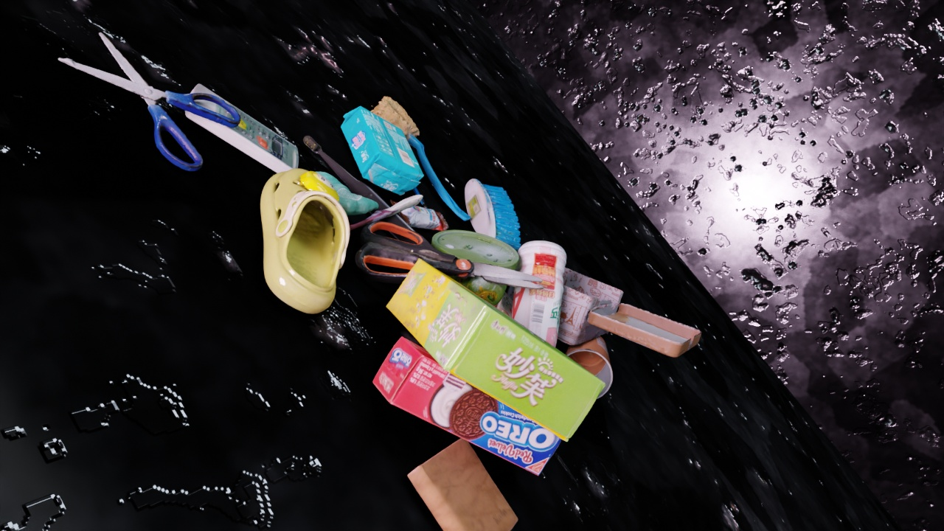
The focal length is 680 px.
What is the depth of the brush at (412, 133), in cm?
111.9
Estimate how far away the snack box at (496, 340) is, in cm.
69.6
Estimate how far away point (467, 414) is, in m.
0.657
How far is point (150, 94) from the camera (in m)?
0.663
